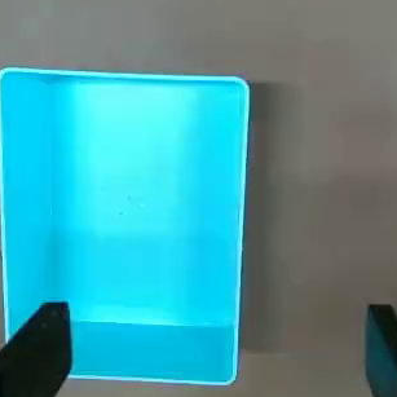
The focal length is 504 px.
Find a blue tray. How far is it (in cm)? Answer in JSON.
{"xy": [123, 207], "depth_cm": 59.4}
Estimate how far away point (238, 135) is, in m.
0.58
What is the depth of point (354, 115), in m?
0.58
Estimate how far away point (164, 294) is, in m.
0.61
